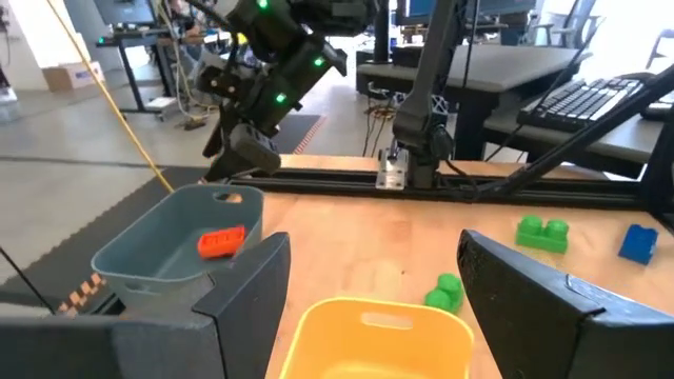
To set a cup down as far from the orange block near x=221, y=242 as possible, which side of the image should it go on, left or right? Right.
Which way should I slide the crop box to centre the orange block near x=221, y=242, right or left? Left.
